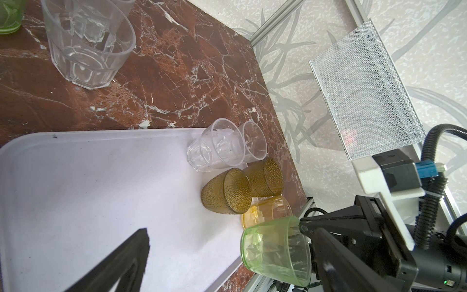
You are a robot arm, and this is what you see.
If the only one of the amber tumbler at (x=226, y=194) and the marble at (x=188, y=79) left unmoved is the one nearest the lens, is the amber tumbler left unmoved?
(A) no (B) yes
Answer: B
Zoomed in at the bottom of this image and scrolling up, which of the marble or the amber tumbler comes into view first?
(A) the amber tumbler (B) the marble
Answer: A
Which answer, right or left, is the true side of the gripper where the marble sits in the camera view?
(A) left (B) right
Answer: A
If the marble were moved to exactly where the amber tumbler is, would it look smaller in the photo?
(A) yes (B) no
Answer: B
